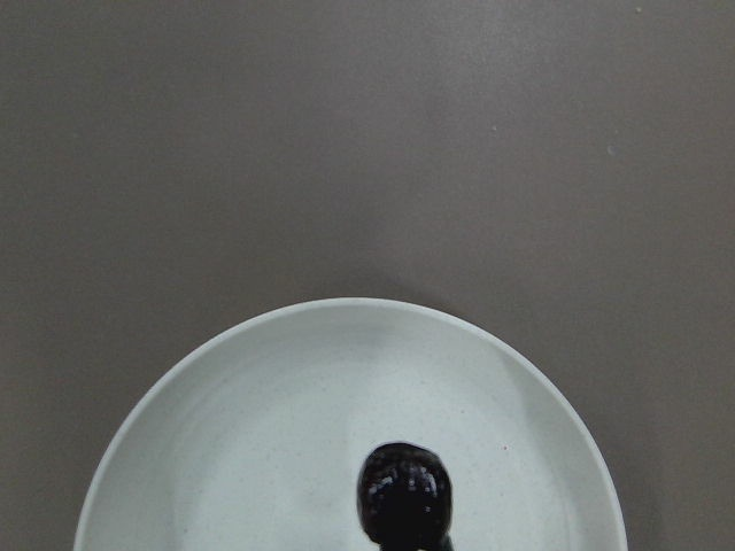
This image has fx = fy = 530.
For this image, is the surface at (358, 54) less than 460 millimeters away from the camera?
Yes
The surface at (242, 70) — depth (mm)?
229
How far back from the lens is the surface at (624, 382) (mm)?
227
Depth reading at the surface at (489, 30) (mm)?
236
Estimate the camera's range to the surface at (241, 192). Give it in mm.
225
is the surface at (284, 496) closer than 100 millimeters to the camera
No
